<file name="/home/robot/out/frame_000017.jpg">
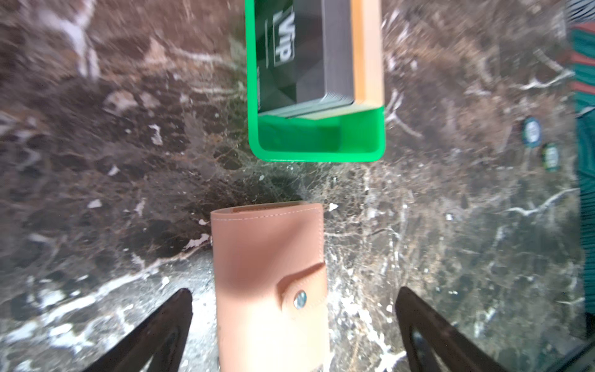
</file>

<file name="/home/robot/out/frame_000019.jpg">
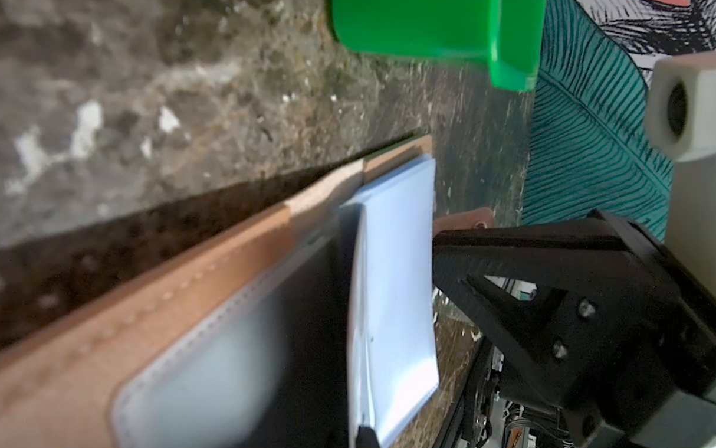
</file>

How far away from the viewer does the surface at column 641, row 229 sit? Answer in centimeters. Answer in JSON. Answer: {"value_cm": 19.6}
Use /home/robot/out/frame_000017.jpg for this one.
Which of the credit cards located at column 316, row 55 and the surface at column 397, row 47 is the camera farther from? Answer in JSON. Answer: {"value": "surface at column 397, row 47"}
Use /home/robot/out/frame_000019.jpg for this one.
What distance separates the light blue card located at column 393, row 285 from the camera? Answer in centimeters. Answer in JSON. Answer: {"value_cm": 13.4}
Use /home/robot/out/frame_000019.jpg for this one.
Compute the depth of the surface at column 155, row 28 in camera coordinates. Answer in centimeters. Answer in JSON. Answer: {"value_cm": 5.8}
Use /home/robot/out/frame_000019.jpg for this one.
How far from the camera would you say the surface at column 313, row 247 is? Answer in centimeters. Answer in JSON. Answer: {"value_cm": 9.0}
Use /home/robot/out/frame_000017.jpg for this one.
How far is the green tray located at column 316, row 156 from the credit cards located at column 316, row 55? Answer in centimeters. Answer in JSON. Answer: {"value_cm": 5.6}
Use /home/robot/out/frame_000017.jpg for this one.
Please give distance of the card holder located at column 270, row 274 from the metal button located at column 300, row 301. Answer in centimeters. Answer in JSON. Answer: {"value_cm": 2.5}
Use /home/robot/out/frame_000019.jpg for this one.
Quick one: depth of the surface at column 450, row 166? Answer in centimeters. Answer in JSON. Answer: {"value_cm": 21.5}
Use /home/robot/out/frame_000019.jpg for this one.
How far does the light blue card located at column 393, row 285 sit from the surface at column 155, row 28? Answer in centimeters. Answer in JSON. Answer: {"value_cm": 9.8}
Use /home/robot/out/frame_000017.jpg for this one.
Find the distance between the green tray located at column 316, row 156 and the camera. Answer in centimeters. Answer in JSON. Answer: {"value_cm": 12.9}
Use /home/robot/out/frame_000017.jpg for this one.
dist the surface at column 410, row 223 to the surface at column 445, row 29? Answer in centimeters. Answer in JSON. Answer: {"value_cm": 20.5}
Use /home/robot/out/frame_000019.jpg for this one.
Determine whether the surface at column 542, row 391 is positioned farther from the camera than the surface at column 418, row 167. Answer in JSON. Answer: {"value": true}
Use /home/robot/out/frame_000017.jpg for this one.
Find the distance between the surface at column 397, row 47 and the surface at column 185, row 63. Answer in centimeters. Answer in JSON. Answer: {"value_cm": 19.5}
